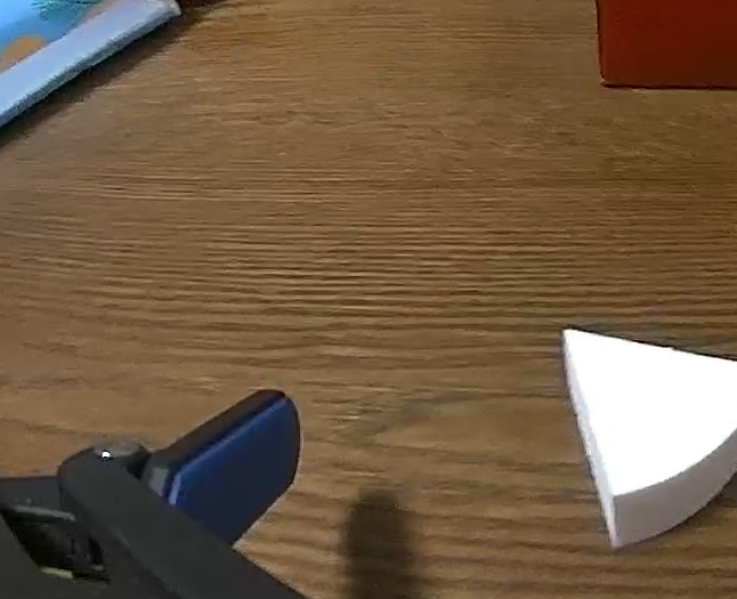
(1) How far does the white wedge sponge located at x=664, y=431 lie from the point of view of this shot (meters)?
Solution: It's roughly 0.152 meters from the lens.
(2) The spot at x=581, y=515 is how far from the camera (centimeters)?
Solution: 16.7 centimeters or so.
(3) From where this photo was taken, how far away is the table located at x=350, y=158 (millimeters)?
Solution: Estimated at 272 millimeters.
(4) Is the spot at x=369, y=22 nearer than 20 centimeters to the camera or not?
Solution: nope
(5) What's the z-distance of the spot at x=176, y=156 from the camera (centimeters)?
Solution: Maybe 29.2 centimeters.
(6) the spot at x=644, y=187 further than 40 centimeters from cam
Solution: nope
